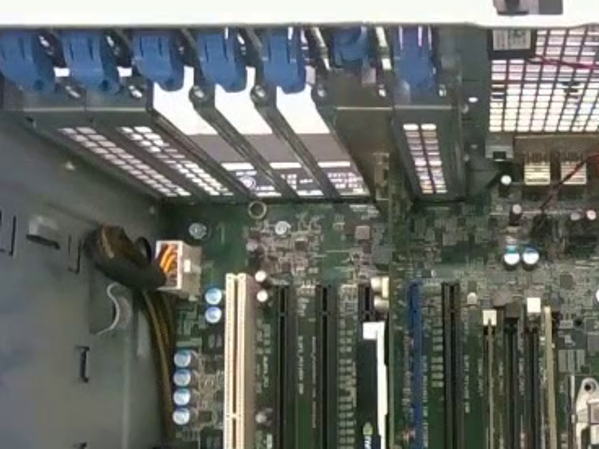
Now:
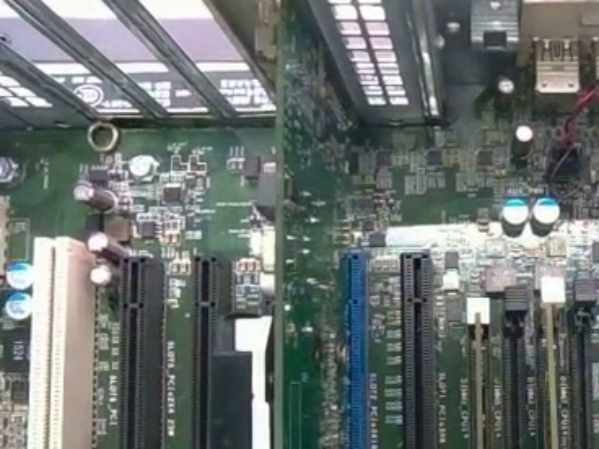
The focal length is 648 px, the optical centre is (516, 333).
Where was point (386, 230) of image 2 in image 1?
[431, 267]
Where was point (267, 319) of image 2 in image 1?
[382, 323]
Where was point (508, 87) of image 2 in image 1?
[507, 180]
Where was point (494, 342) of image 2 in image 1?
[498, 337]
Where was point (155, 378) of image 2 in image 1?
[294, 358]
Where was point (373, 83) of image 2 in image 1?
[427, 182]
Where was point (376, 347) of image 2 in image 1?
[426, 339]
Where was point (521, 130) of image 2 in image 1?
[515, 207]
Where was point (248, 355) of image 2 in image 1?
[374, 341]
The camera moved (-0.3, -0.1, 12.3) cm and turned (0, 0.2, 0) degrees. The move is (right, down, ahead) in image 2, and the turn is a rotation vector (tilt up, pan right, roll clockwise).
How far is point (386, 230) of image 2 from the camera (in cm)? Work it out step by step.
Same point in image 1: (431, 267)
Lens distortion: small
Corrected for the turn = (431, 267) rotated by (0, -0.2, 0) degrees = (429, 267)
Parallax in x = 429 - 386 = 43 px
Pixels from centre = 429 - 516 = -87 px
Depth = (focal length · move right - pixels from centre · move ahead) / parallax = (648 · (-0.3) - (-87) · 12.3) / 43 = (-194.4 - (-1070.1)) / 43 = 875.7 / 43 = 20.4 cm
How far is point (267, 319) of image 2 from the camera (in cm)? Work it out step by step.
Same point in image 1: (382, 323)
Lens distortion: small
Corrected for the turn = (382, 323) rotated by (0, -0.2, 0) degrees = (380, 323)
Parallax in x = 380 - 267 = 113 px
Pixels from centre = 380 - 516 = -136 px
Depth = (focal length · move right - pixels from centre · move ahead) / parallax = (648 · (-0.3) - (-136) · 12.3) / 113 = (-194.4 - (-1672.8)) / 113 = 1478.4 / 113 = 13.1 cm
